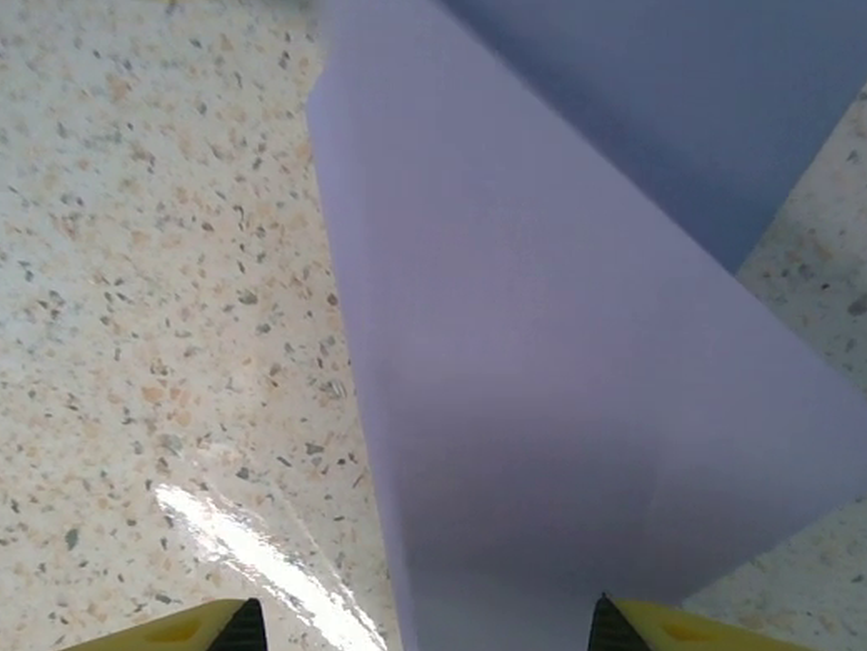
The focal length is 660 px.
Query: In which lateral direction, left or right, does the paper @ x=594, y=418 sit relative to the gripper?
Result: right
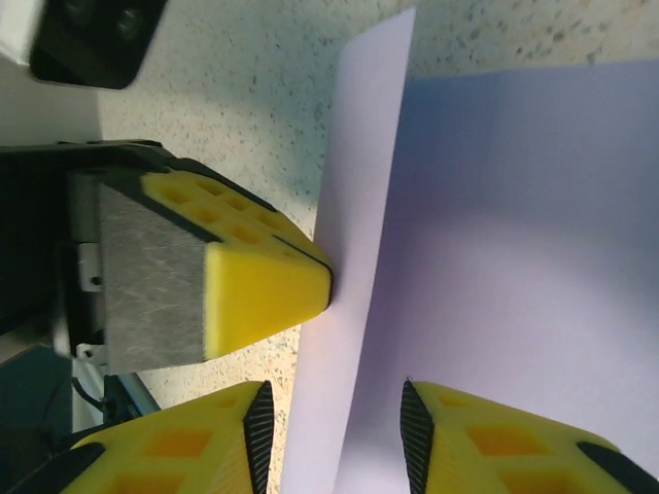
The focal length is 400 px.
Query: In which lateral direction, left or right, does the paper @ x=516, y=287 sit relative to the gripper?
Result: right
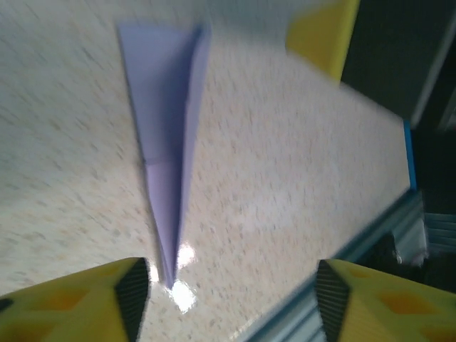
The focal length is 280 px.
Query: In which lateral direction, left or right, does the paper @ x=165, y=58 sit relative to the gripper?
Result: left
